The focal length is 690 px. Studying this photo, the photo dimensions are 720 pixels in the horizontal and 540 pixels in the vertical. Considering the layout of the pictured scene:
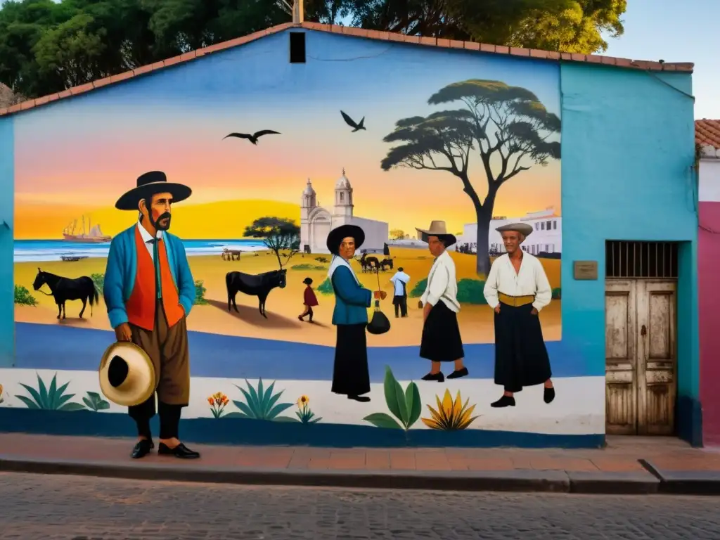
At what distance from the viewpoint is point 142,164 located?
8.41 metres

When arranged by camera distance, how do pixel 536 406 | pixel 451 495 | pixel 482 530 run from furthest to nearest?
pixel 536 406
pixel 451 495
pixel 482 530

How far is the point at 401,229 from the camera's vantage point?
8.28 meters

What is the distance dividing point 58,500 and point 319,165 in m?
4.54

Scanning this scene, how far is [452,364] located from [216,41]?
13.0m

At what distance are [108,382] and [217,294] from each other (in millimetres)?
1665

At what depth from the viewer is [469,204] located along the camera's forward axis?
27.3ft

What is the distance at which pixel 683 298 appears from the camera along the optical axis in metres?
8.46

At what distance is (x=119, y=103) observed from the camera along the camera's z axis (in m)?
8.45

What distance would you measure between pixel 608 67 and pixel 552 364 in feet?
11.8

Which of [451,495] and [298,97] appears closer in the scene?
[451,495]

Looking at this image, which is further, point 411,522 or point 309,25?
point 309,25

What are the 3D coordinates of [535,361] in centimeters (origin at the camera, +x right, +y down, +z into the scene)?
(208, 108, 815)

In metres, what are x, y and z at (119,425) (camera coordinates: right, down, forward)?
(-2.92, 1.89, 8.32)

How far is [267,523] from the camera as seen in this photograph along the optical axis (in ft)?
19.0

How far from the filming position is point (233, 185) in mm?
8383

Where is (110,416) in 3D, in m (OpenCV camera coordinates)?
(-3.03, 1.78, 8.33)

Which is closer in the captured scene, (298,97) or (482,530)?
(482,530)

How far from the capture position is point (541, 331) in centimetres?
818

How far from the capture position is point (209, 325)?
27.2ft

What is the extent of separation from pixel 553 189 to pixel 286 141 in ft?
10.7

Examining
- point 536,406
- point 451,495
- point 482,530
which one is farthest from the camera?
point 536,406

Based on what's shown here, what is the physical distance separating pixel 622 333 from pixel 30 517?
681 centimetres
